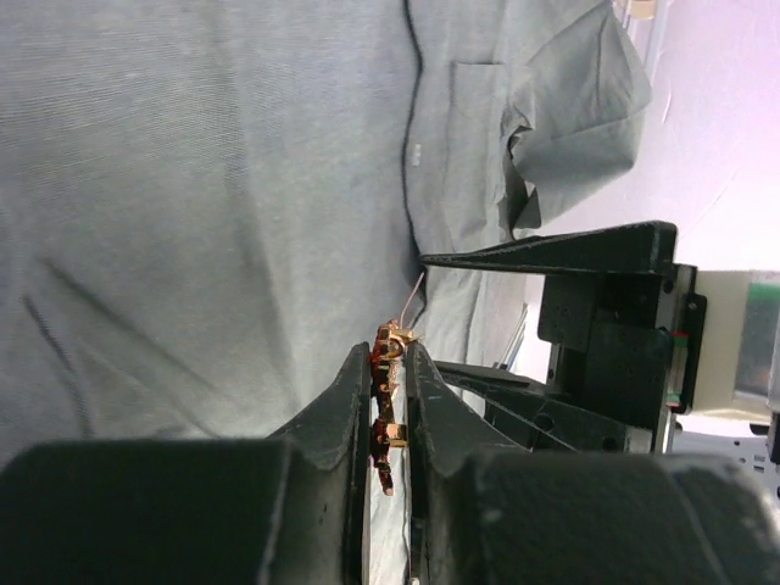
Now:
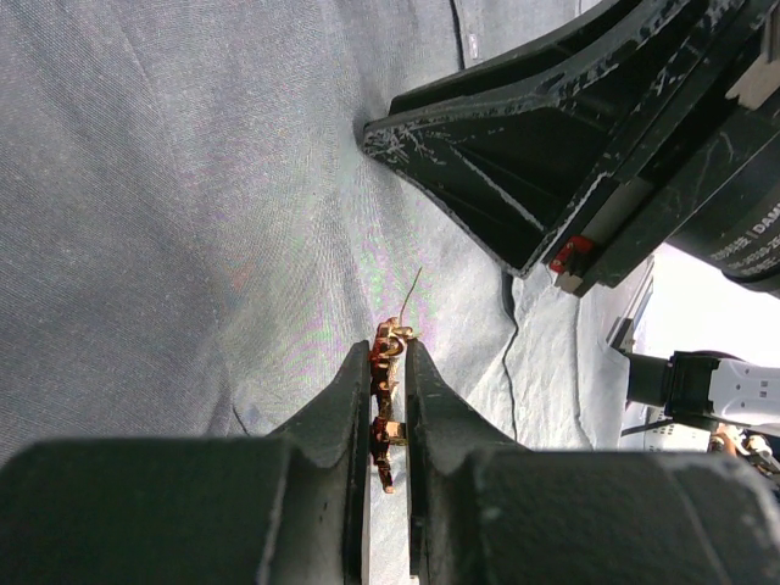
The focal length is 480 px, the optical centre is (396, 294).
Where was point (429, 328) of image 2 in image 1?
hidden
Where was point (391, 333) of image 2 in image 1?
moved
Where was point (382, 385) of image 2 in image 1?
moved
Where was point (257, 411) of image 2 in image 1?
hidden
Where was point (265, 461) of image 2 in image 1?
on the gripper
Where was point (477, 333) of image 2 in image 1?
hidden
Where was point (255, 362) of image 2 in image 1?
hidden
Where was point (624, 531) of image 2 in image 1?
on the gripper
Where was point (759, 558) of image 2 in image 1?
on the gripper
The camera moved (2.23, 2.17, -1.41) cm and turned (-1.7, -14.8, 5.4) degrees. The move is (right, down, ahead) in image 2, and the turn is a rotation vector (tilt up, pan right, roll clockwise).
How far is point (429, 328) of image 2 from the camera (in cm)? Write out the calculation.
In image 1: hidden, so can't triangulate
Depth by eye ~ 24.0 cm
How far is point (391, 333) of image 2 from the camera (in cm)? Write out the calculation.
In image 1: it moved, so can't triangulate
Depth by eye ~ 13.4 cm
